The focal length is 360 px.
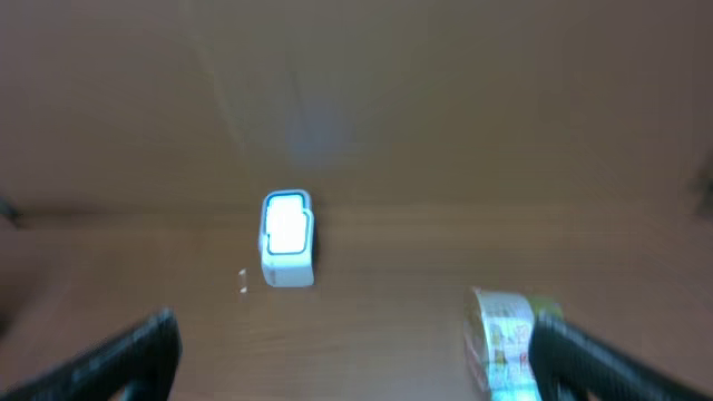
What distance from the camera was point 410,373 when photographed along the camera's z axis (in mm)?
503

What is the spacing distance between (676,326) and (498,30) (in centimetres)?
47.9

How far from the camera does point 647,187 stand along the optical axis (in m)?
0.60

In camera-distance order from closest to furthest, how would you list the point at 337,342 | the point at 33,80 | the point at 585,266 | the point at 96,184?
the point at 337,342
the point at 585,266
the point at 33,80
the point at 96,184

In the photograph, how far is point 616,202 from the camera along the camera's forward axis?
63.8 cm

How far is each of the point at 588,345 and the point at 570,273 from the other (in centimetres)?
60.6

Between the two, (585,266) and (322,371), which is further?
(585,266)

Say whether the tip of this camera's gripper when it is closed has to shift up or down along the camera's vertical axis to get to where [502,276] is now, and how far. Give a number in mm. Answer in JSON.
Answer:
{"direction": "down", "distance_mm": 95}

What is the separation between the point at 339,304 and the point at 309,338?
0.240 ft

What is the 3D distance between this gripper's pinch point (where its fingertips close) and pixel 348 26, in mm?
493

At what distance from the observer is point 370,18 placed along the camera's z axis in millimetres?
492

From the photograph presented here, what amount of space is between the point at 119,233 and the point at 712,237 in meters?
1.17

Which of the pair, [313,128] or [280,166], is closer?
[313,128]

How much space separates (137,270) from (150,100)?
345mm

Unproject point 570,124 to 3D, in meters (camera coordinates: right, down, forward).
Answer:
(0.333, -0.114, 0.548)

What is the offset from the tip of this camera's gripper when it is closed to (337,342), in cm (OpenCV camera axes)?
(-2.5, 18.5, 45.9)

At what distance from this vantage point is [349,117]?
0.60 m

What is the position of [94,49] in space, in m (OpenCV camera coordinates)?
(-0.423, -0.244, 0.585)

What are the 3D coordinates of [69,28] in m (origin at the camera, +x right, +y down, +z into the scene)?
(-0.448, -0.270, 0.566)

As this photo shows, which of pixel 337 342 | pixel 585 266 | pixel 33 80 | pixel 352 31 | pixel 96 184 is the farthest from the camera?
pixel 96 184

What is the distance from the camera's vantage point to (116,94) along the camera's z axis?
63.5 cm

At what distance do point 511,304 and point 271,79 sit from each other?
0.48 meters

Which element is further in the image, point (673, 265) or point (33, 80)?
point (33, 80)

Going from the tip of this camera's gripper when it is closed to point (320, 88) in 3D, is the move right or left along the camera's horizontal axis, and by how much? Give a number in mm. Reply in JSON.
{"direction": "left", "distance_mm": 52}

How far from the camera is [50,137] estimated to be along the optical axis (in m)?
0.73

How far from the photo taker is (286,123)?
2.040ft

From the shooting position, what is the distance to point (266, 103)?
60.1 centimetres
